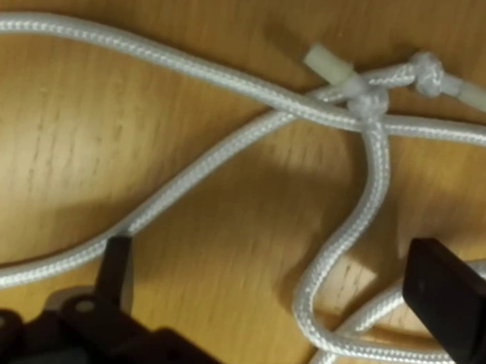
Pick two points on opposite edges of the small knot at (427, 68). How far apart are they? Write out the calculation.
Real size ~ 1.4 cm
Edge pixels: (424, 52), (433, 97)
Size in pixels = sqrt((433 - 424)**2 + (97 - 52)**2) = 46 px
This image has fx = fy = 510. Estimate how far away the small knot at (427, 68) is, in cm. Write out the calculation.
Depth = focal length * real size / size in pixels = 510 * 1.4 / 46 = 15.5 cm
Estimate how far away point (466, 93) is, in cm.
15.4
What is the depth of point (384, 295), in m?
0.172
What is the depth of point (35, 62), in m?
0.151
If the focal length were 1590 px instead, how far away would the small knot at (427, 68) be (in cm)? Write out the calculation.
Depth = focal length * real size / size in pixels = 1590 * 1.4 / 46 = 48.4 cm
